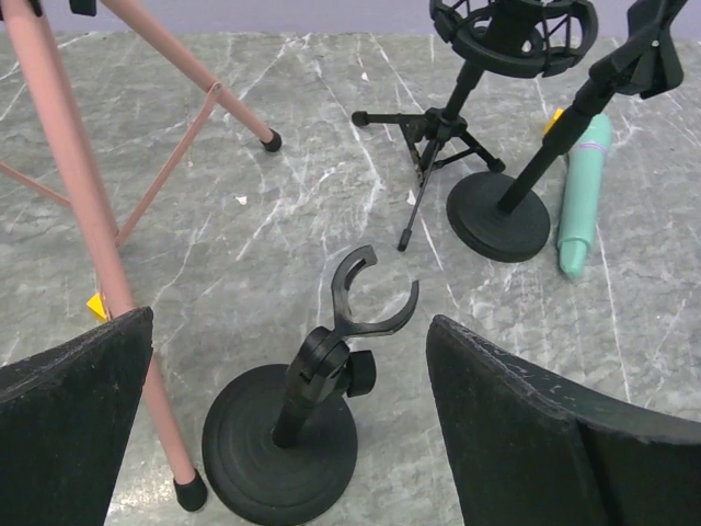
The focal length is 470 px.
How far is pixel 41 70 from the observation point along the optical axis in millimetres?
187

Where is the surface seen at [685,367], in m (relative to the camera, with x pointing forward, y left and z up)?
(0.472, -0.315, -0.099)

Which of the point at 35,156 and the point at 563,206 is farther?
the point at 563,206

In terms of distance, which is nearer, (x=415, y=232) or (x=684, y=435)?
(x=684, y=435)

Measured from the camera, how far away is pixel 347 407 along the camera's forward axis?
1.213 ft

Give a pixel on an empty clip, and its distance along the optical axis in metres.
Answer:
(305, 407), 0.267 metres

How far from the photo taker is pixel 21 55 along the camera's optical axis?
18.4 centimetres

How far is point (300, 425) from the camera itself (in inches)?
11.83

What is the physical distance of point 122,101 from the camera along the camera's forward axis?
1.614 ft

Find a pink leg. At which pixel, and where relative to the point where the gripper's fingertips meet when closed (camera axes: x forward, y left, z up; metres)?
(110, 263), offset (0.079, 0.101, 0.018)

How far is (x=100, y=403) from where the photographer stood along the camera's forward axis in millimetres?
107

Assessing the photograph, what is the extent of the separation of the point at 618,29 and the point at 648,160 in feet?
0.900

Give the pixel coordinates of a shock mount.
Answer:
(470, 77)

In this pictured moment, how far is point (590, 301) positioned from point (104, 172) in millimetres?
495

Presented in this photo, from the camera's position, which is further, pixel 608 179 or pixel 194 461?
pixel 608 179

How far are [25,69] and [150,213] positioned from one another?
0.250 meters

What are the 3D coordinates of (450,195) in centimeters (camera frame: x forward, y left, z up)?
(50.8, -10.4, 7.1)

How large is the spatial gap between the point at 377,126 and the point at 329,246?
7.20 inches

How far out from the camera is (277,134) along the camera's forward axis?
492 millimetres

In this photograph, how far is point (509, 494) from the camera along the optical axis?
0.091 m
